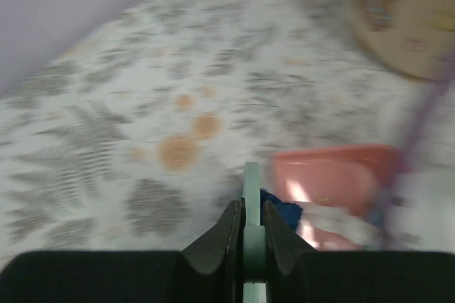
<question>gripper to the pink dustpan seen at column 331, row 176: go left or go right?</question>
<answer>From what I can see, right.</answer>
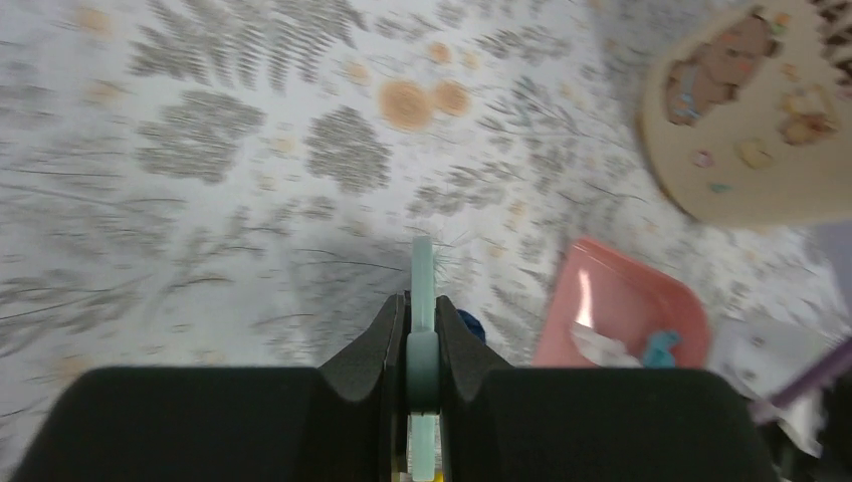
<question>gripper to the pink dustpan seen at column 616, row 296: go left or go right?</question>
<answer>From what I can see, right.</answer>
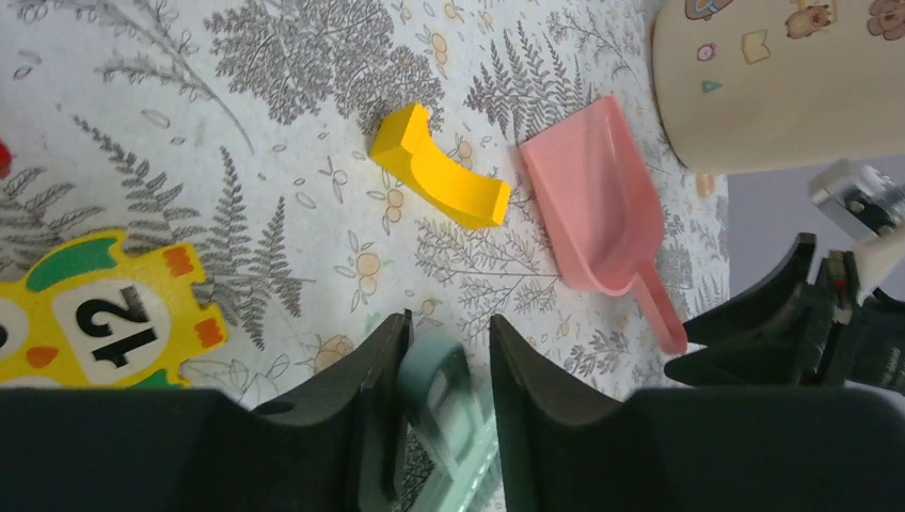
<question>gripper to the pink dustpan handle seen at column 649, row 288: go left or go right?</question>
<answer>From what I can see, right.</answer>
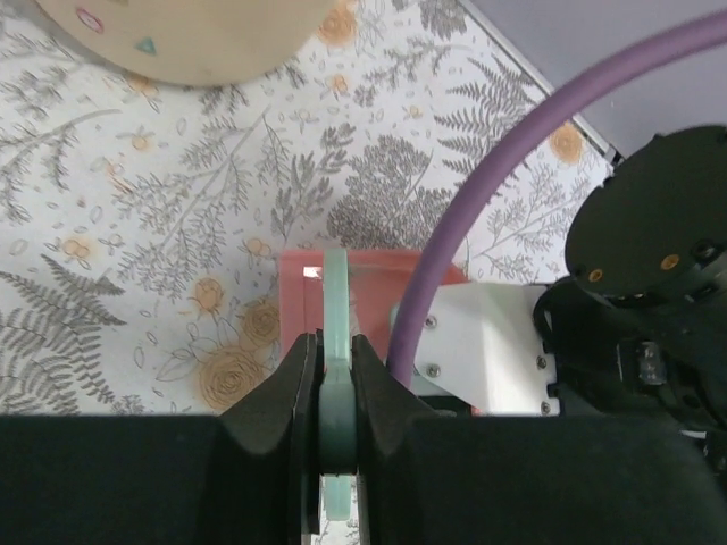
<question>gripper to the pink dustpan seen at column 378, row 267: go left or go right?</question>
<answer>From what I can see, right.</answer>
